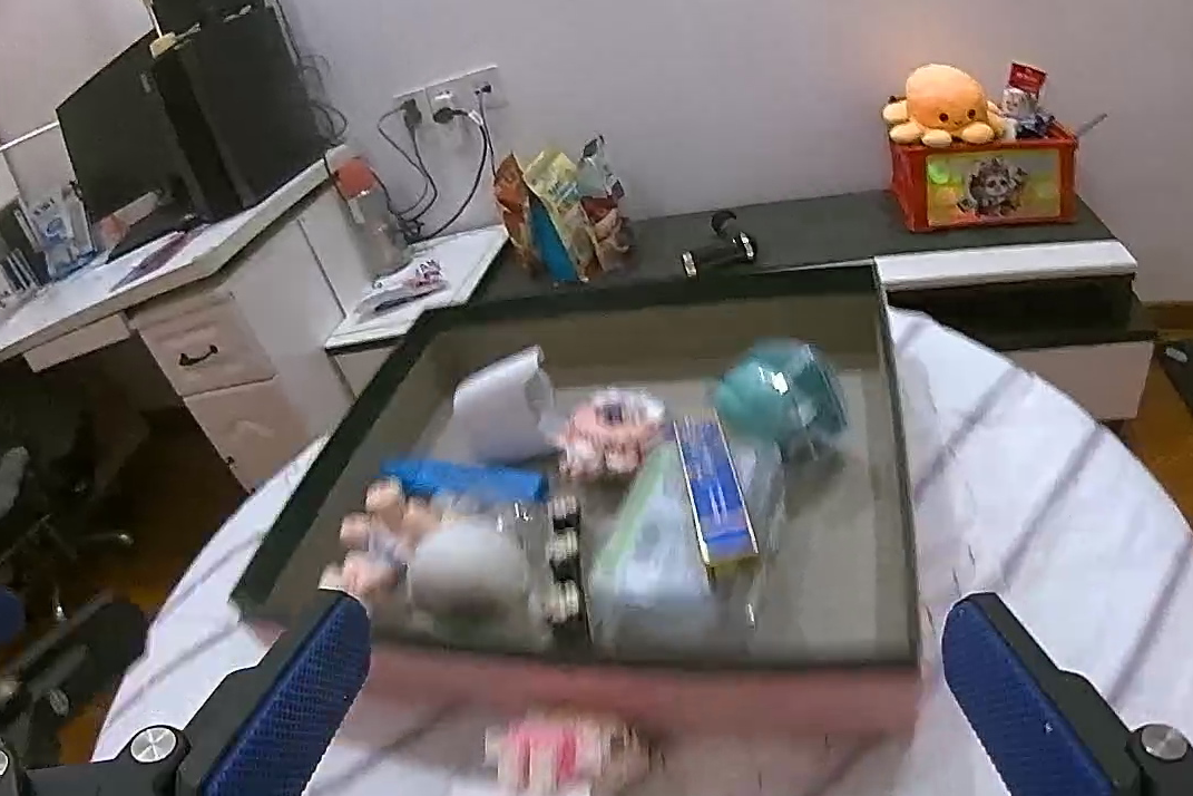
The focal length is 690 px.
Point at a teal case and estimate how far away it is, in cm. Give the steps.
Position in the image: (780, 396)
Edge pixels: (743, 357), (828, 449)
Span in pixels = sqrt((828 - 743)**2 + (449 - 357)**2) = 125 px
Physical span ~ 5.7 cm
Depth = focal length * physical span / span in pixels = 690 * 5.7 / 125 = 31.5 cm
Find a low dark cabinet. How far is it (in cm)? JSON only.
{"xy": [1000, 248], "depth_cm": 101.0}
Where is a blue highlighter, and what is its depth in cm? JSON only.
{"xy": [466, 479], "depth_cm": 33.5}
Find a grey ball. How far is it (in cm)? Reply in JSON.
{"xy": [466, 562], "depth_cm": 23.3}
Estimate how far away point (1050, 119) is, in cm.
101.3
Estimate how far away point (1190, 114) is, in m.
1.012
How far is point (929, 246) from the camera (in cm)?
105.5
